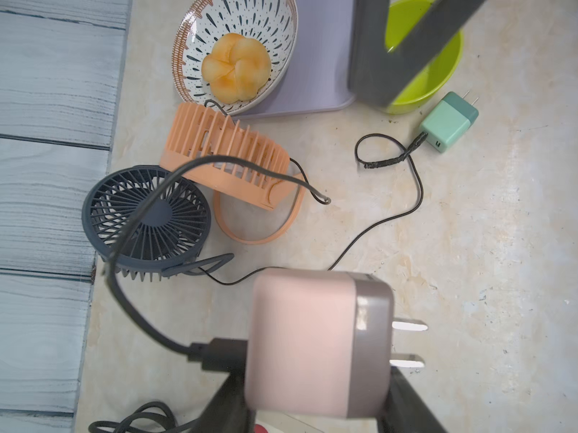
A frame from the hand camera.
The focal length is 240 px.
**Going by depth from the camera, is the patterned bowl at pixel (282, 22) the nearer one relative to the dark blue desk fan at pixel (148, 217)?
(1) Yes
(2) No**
(2)

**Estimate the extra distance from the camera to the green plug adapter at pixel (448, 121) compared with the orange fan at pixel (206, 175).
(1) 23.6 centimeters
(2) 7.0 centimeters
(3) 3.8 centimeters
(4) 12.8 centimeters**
(3)

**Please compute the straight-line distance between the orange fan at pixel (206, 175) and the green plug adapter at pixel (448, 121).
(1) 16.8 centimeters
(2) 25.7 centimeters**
(2)

